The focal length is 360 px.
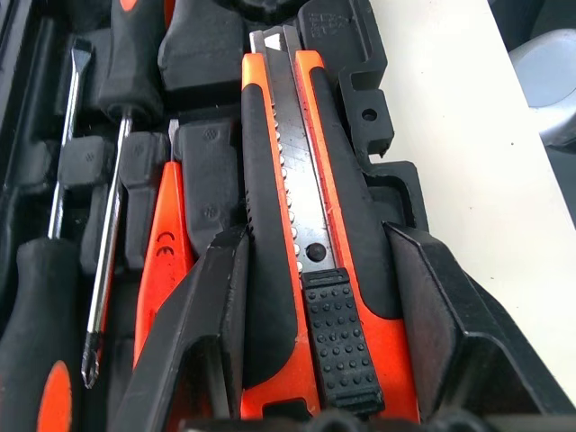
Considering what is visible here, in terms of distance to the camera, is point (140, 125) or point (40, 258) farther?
point (140, 125)

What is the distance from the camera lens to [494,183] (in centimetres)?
13.6

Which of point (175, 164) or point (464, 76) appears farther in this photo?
point (464, 76)

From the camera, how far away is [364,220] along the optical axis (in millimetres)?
104

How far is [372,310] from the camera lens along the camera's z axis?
0.09 m

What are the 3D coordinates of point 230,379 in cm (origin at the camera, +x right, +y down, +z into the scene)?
(-1.1, 3.2, 7.0)

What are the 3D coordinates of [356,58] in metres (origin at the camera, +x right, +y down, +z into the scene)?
(0.025, -0.056, 0.125)

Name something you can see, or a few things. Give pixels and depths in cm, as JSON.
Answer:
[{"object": "utility knife", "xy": [301, 271], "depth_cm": 10.0}]

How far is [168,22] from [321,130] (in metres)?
0.09

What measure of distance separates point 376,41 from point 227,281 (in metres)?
0.10

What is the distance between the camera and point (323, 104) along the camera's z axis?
0.12 meters

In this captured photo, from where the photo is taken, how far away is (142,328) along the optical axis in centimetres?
9.8

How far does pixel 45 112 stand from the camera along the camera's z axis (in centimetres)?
14.4

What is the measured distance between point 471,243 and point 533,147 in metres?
0.05

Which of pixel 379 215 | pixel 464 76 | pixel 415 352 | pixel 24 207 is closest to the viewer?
pixel 415 352

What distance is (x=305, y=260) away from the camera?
0.333ft

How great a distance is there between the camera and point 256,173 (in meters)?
0.11

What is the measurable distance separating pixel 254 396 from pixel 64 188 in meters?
0.10
